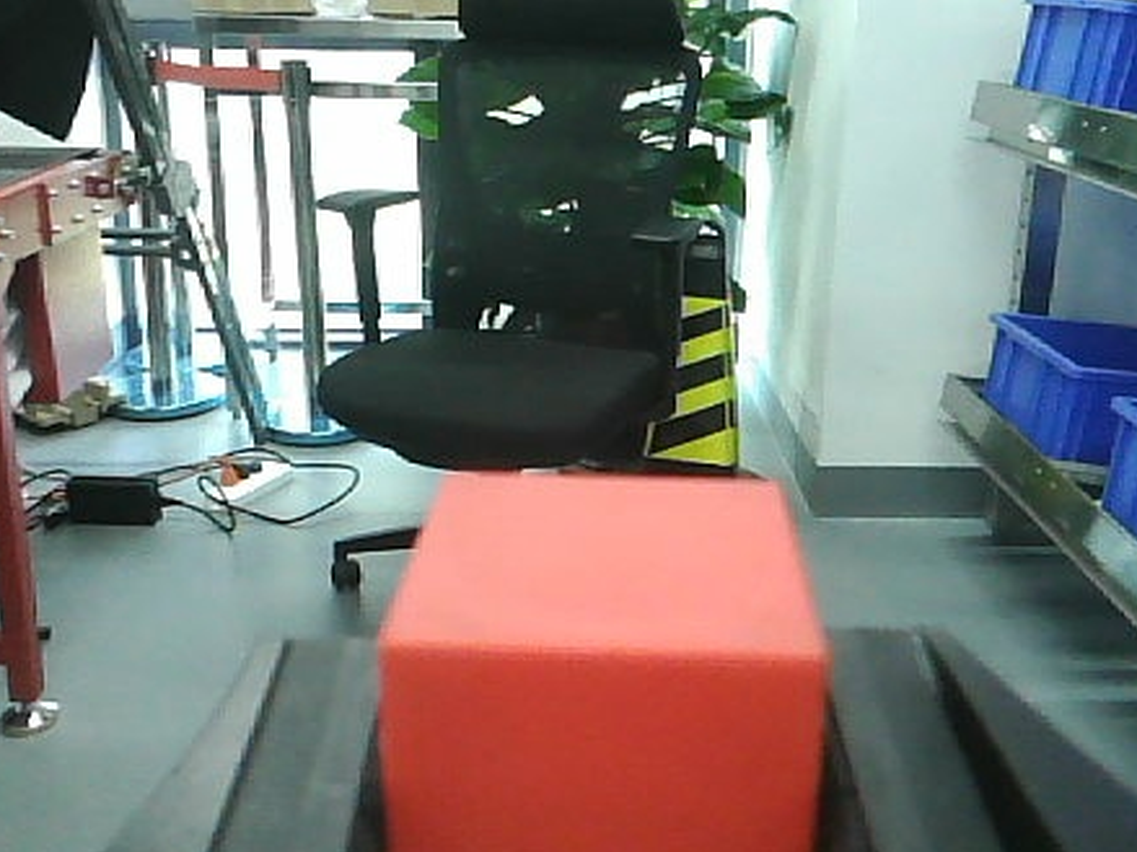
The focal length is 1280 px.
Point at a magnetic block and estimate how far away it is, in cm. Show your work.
Pixel: (604, 736)
Endpoints: (378, 733), (821, 748)
Size in pixels = sqrt((821 - 378)**2 + (748 - 733)**2) = 443 px
Physical size ~ 3.0 cm
Depth = focal length * physical size / size in pixels = 1280 * 3.0 / 443 = 8.7 cm
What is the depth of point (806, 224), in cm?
268.3
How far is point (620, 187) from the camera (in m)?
2.230
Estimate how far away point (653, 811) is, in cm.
8.8
